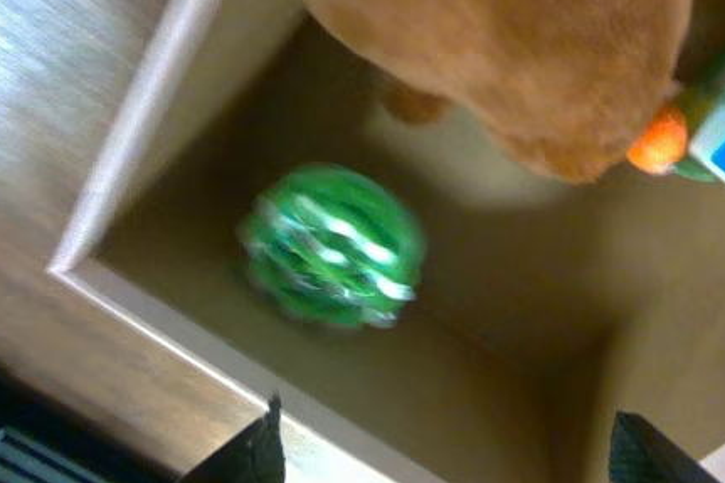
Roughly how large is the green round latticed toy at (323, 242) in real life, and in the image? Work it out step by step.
Real span ≈ 6.4 cm
Edge pixels: (261, 195), (404, 302)
Span in pixels = √((404 − 261)² + (302 − 195)²) = 179 px
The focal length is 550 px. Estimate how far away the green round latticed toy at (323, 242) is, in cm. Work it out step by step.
Distance from the camera = focal length × real span ÷ span in pixels = 550 × 6.4 ÷ 179 = 19.7 cm
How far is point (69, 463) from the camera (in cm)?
30.9
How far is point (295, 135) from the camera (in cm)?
22.5
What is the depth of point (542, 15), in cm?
12.8
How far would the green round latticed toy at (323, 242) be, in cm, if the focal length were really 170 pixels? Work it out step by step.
Distance from the camera = focal length × real span ÷ span in pixels = 170 × 6.4 ÷ 179 = 6.1 cm
